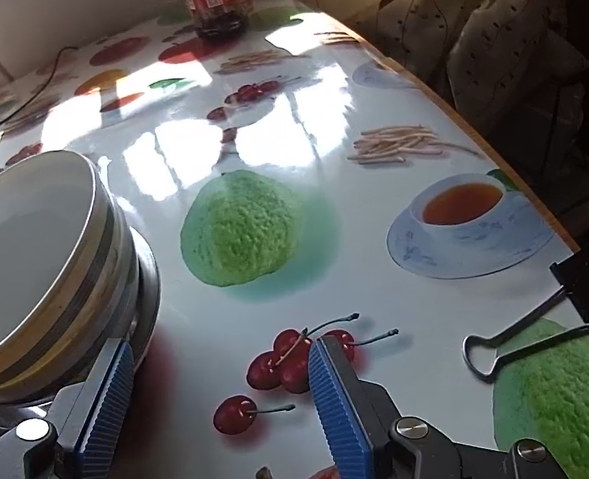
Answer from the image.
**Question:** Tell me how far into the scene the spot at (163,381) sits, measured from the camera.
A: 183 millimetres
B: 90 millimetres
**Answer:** A

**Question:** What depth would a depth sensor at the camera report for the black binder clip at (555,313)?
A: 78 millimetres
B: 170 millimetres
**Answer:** B

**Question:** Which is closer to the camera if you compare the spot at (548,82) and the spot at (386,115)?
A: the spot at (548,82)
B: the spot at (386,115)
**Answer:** B

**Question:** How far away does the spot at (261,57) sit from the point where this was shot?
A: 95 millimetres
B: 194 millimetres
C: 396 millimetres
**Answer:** C

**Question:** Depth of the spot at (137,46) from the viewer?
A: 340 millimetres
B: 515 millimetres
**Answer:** B

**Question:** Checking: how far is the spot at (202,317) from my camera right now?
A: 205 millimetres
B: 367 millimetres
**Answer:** A

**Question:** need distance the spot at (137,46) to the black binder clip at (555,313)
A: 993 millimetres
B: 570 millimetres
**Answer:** B

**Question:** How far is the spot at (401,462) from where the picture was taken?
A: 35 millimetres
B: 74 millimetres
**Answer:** B

